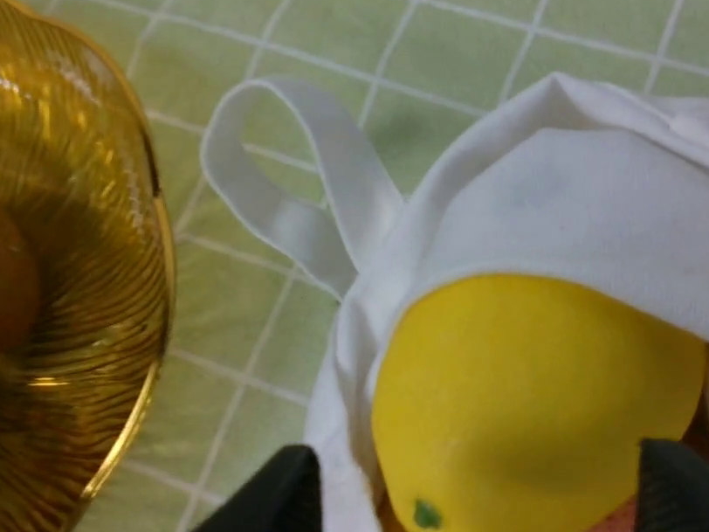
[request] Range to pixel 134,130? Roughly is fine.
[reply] 0.27 metres
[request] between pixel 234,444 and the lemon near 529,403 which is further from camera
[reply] Pixel 234,444
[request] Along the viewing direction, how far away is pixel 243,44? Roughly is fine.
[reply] 0.31 metres
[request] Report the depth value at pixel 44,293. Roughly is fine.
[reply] 0.29 metres
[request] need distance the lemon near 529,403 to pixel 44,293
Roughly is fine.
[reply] 0.20 metres
